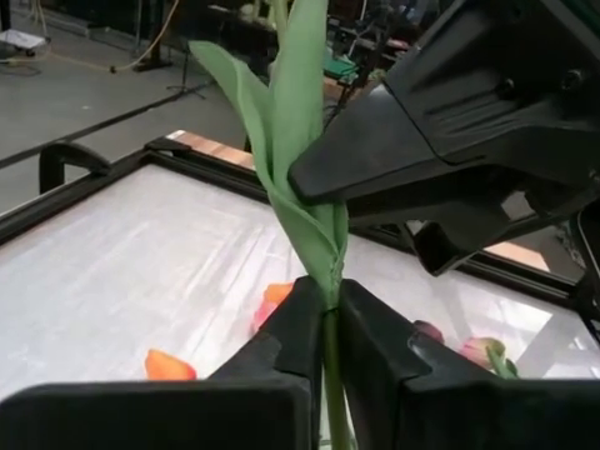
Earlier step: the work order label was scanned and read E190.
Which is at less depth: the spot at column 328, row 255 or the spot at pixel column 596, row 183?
The spot at column 328, row 255

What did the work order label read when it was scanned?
E190

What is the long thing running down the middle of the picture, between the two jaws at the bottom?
A green plant stem

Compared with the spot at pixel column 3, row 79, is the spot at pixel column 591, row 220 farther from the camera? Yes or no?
No

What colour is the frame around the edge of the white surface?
Black

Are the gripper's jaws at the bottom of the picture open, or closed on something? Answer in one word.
Closed

